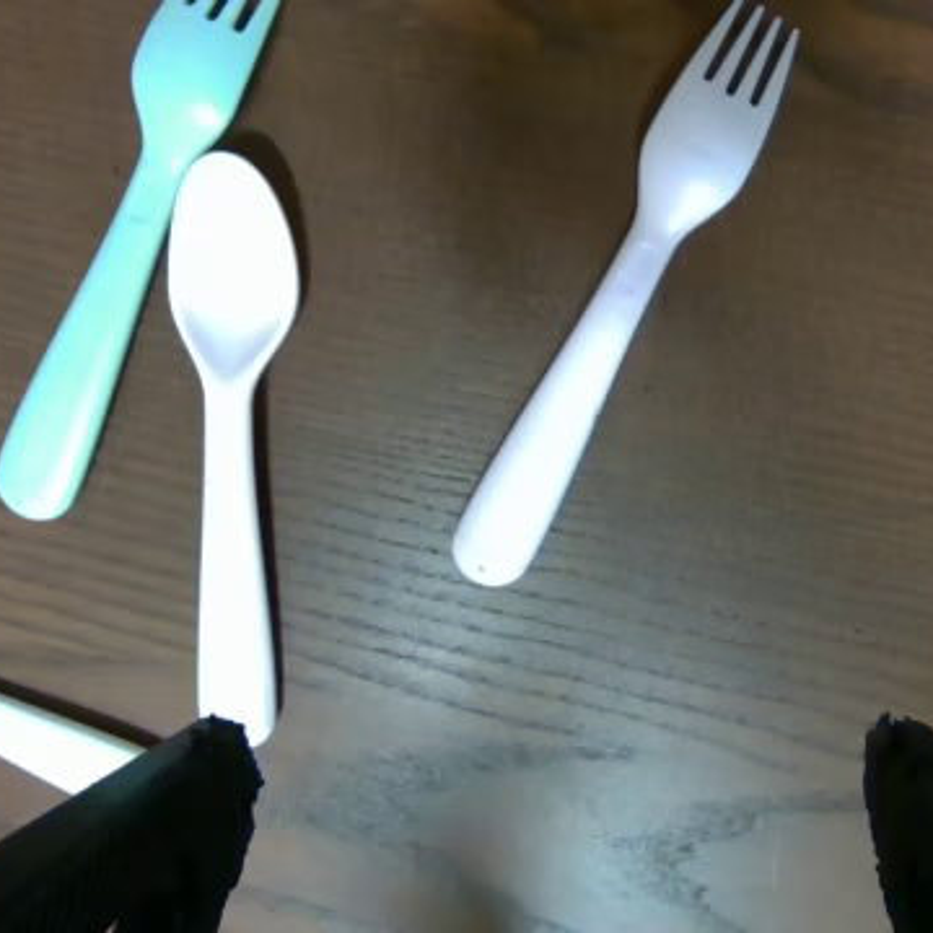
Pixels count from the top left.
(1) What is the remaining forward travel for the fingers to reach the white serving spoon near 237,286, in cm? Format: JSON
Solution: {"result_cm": 13.5}
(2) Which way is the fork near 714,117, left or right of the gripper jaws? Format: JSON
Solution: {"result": "right"}
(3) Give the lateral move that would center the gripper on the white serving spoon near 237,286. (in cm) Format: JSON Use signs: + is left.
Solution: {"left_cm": 7.7}
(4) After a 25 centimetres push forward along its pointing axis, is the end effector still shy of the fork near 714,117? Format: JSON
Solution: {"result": false}
